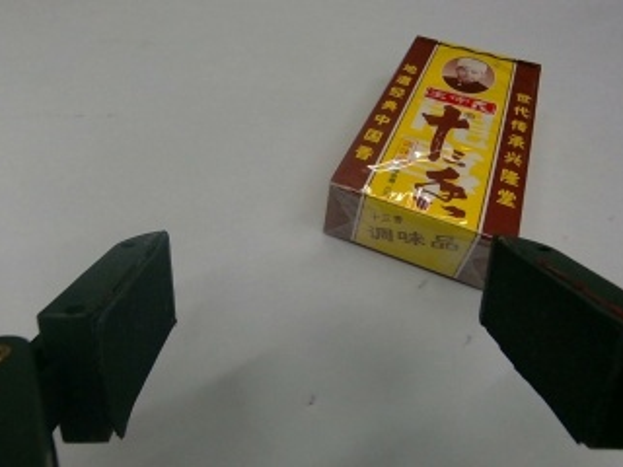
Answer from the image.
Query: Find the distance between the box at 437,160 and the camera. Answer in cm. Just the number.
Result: 14.8
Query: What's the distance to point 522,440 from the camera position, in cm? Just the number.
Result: 11.4
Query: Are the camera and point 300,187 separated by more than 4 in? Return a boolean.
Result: true
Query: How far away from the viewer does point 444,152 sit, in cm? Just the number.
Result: 15.2
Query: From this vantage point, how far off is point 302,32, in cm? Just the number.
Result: 25.6
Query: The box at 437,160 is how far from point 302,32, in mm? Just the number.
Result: 153
